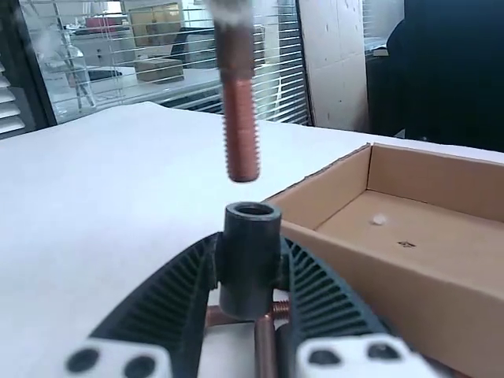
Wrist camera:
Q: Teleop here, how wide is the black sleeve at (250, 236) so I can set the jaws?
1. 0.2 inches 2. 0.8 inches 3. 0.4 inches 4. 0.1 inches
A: 2
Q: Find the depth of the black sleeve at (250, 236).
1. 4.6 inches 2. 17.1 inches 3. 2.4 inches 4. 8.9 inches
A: 1
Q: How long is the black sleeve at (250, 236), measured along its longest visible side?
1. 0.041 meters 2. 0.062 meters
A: 1
